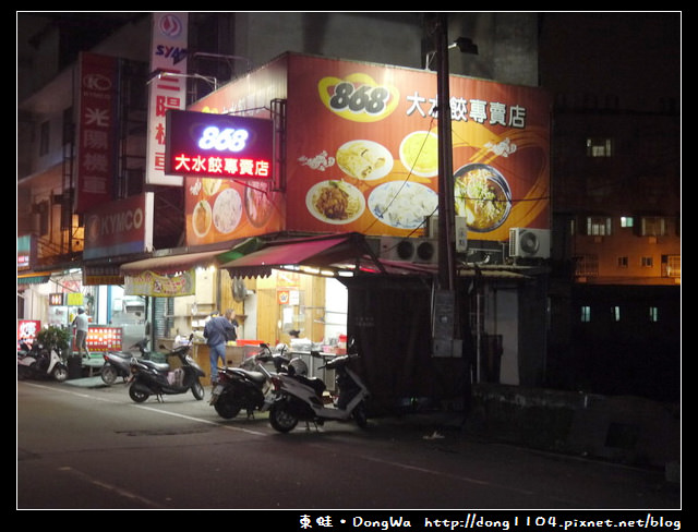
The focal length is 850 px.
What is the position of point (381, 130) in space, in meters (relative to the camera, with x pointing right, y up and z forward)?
(0.71, 2.99, 18.80)

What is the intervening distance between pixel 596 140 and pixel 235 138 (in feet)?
110

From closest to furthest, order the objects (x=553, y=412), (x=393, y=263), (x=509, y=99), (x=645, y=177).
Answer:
(x=553, y=412) < (x=393, y=263) < (x=509, y=99) < (x=645, y=177)

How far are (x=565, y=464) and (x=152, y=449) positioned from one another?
18.4ft

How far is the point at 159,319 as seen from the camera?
27.2m

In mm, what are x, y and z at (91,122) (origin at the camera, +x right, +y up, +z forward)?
(-7874, 4378, 26031)

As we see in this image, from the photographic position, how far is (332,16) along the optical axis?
890 inches

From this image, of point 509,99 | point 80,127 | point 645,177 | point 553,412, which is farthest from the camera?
point 645,177

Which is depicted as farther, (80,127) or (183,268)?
(80,127)

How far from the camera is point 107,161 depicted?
26453 millimetres

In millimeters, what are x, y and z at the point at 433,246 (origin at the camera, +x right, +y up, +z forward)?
(1857, 419, 18734)

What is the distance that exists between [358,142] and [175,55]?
6899mm

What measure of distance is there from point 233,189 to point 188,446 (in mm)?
9355

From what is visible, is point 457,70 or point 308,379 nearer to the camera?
point 308,379

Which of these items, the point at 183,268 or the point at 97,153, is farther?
the point at 97,153

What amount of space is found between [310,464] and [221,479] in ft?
4.75

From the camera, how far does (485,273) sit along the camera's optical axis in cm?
1838

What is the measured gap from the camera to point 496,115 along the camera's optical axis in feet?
65.5

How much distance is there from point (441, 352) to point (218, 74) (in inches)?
503

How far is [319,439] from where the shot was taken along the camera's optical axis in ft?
43.0

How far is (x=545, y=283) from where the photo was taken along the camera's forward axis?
19656 mm

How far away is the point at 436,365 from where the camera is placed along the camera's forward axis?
14.5 metres

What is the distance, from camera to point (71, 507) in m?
8.06
